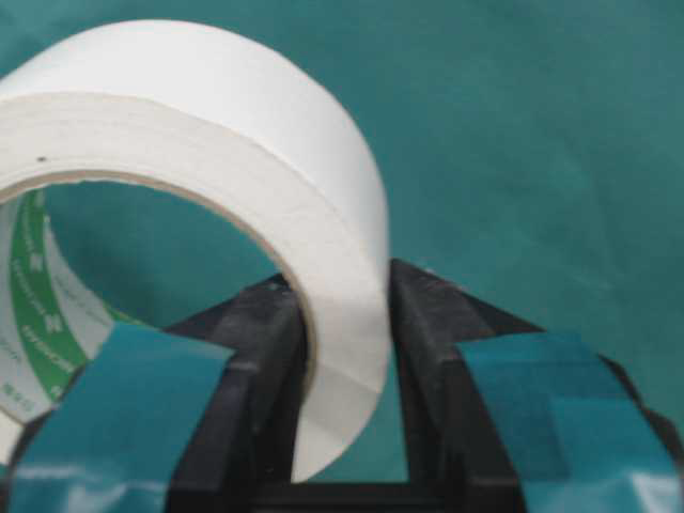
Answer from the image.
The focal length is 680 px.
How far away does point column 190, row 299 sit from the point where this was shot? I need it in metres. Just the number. 0.302
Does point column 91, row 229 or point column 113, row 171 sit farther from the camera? point column 91, row 229
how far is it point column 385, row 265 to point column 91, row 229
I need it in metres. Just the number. 0.202
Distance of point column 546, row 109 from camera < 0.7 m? yes
